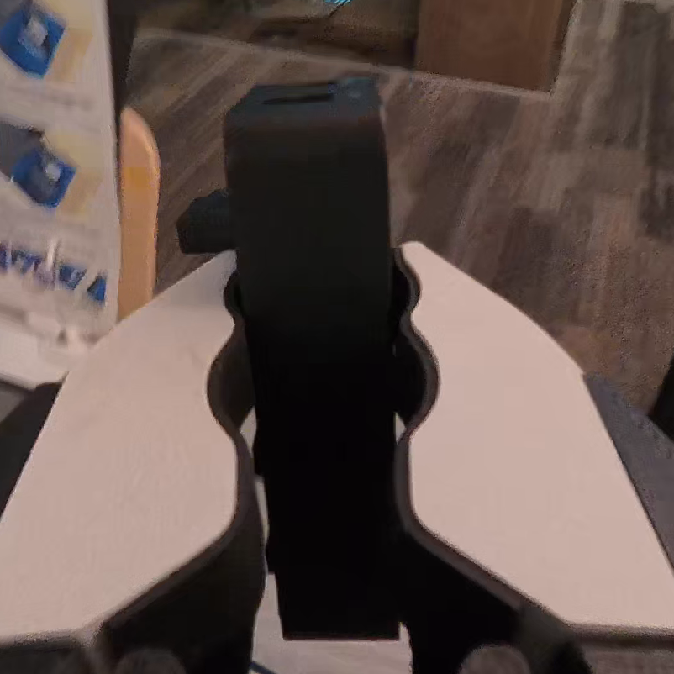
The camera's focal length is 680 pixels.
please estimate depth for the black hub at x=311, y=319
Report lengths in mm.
111 mm

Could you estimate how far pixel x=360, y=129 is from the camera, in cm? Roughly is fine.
10 cm

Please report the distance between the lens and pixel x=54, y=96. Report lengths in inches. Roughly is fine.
22 in

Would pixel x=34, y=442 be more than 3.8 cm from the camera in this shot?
yes

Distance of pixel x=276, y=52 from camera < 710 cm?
yes

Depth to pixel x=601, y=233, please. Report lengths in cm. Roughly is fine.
214 cm

